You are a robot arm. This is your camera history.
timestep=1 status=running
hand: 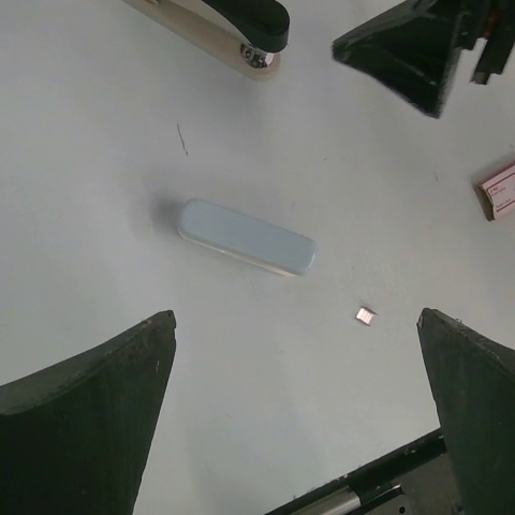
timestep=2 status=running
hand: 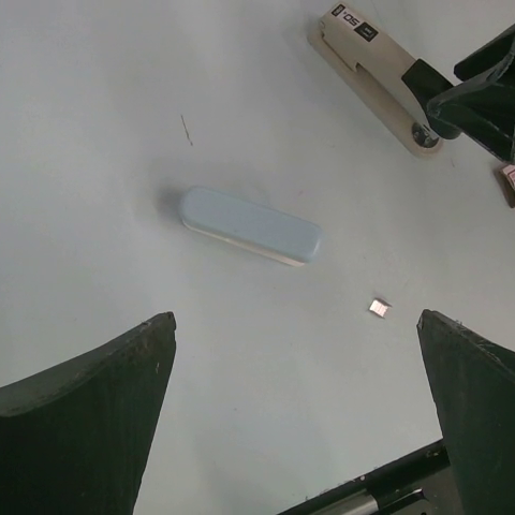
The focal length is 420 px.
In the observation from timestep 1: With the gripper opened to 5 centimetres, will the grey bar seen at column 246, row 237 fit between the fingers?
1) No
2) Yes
2) Yes

